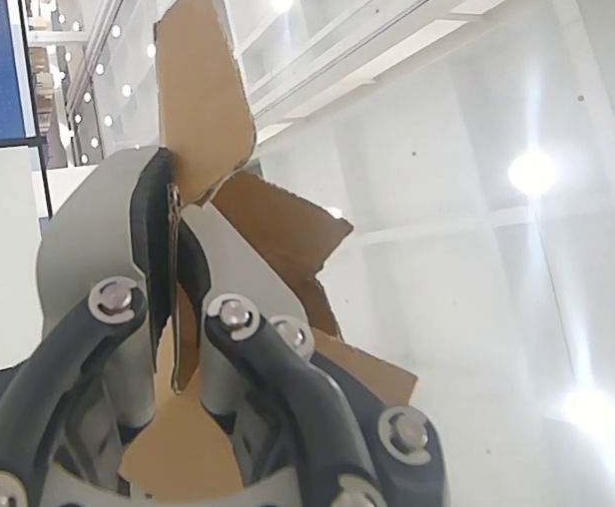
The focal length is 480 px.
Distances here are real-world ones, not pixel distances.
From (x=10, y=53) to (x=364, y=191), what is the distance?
3.690m

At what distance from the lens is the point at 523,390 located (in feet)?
15.180

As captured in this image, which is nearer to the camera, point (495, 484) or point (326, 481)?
point (326, 481)

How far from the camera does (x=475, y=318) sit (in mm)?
4820

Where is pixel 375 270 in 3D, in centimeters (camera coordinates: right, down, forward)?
(68.8, 17.0, 540.2)

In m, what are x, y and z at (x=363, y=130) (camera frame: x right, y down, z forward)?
(0.589, -1.287, 5.192)

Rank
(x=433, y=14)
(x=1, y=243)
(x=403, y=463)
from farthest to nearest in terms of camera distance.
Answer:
(x=433, y=14) → (x=1, y=243) → (x=403, y=463)

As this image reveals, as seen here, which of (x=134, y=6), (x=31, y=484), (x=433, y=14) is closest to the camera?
(x=31, y=484)

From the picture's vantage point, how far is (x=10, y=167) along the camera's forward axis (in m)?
2.643

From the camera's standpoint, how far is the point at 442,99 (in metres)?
4.645

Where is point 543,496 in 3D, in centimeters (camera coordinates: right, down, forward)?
(184.5, 192.3, 452.7)

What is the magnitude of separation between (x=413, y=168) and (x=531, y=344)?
177.8 cm

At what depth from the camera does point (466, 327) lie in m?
4.871

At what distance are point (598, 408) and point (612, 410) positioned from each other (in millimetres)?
91

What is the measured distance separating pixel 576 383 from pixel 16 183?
4496 millimetres

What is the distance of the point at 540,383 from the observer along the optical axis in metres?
4.582

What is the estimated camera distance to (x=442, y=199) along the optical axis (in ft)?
15.727

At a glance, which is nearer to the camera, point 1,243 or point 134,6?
point 1,243

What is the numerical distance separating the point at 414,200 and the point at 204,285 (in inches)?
196.97

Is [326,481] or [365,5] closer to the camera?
[326,481]

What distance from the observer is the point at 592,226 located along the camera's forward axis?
428.5cm

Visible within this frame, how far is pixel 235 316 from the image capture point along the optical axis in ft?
0.287

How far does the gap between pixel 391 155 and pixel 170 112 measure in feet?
16.630
